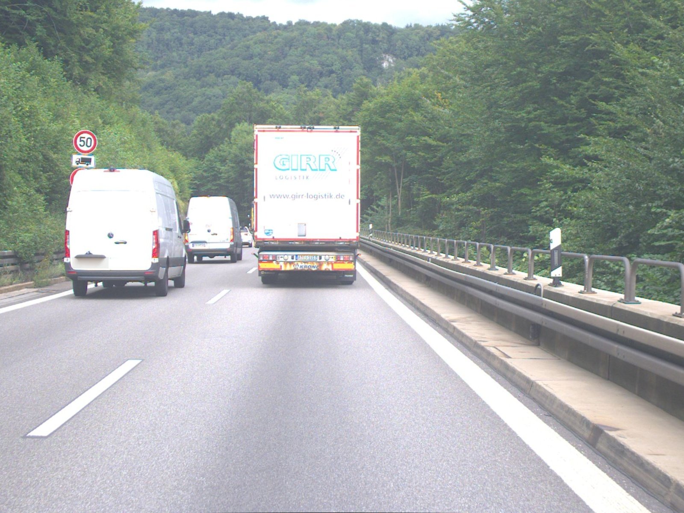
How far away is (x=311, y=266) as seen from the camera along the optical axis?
3470 cm

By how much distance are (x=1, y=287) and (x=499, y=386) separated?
17946 millimetres

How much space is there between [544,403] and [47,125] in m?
33.6

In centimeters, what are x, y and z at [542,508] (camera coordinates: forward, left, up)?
(813, -111, -138)

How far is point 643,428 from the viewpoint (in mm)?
10436

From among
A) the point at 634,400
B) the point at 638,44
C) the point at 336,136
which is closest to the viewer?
the point at 634,400

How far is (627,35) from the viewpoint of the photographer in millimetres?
51733

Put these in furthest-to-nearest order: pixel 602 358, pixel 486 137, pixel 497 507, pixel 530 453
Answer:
pixel 486 137, pixel 602 358, pixel 530 453, pixel 497 507

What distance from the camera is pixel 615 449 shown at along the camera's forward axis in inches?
387

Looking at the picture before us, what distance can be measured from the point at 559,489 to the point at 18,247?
2570 centimetres

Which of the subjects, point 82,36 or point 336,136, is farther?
point 82,36

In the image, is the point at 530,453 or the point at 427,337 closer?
the point at 530,453

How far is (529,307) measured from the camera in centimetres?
1845

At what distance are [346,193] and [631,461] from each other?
25295mm

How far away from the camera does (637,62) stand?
45.3 metres

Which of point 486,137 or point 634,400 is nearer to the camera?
point 634,400

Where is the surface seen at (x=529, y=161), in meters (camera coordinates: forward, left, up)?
(67.38, -8.64, 4.33)

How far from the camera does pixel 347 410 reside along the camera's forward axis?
12475mm

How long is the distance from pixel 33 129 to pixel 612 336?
31.4 meters

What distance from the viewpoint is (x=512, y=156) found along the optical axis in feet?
193

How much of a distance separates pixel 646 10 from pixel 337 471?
137 feet

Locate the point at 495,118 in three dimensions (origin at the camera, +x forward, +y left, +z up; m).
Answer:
(67.65, -7.10, 6.32)

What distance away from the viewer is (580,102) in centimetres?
5425
